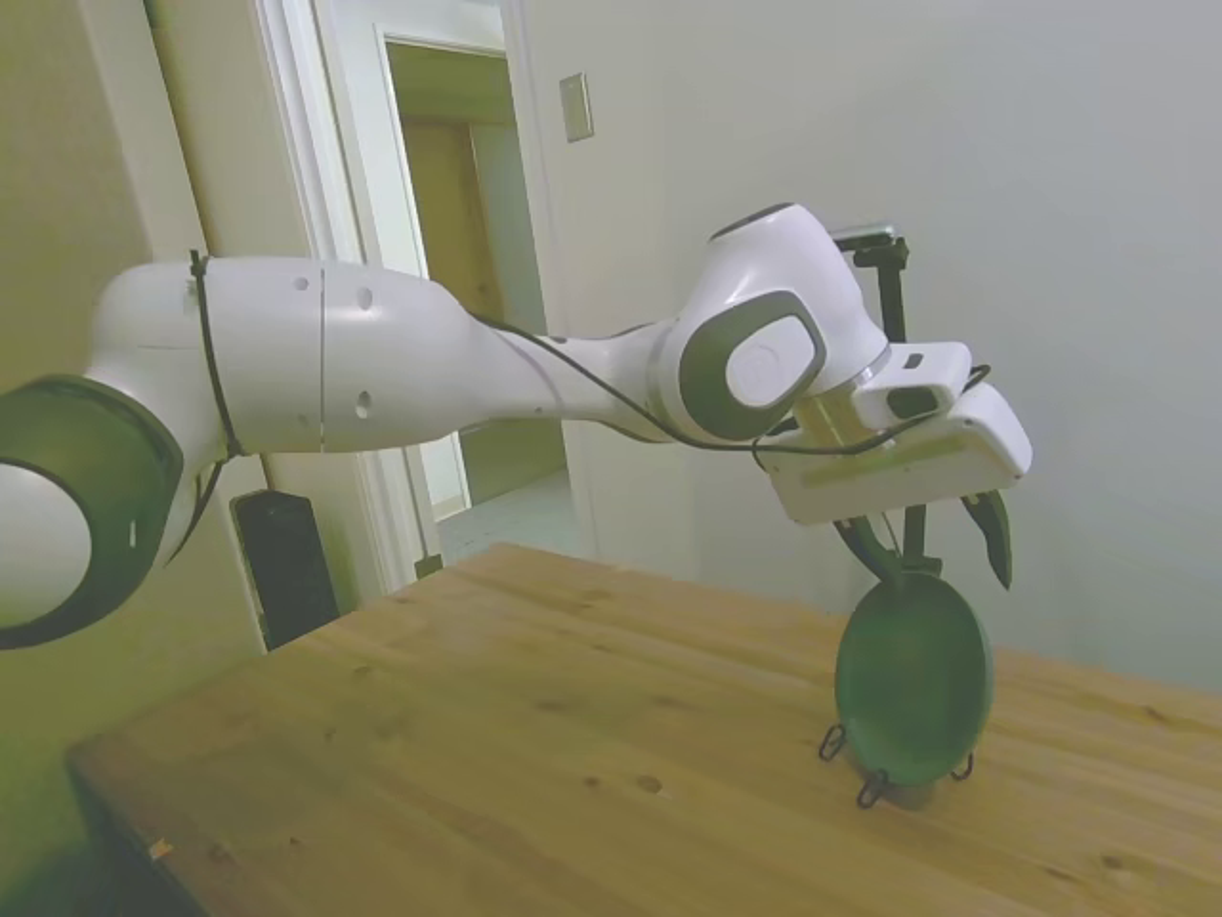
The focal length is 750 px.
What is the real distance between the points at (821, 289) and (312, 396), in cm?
33.2
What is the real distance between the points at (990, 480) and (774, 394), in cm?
17.9
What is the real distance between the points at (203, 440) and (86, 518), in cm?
7.7
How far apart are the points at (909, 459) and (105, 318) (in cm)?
51.1
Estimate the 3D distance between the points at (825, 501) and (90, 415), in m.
0.50
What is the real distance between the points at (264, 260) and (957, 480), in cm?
47.6
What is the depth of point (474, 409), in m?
0.49
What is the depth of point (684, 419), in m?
0.50
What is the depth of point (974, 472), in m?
0.54
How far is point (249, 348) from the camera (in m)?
0.37
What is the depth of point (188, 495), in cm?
41.1
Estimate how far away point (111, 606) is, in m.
0.34
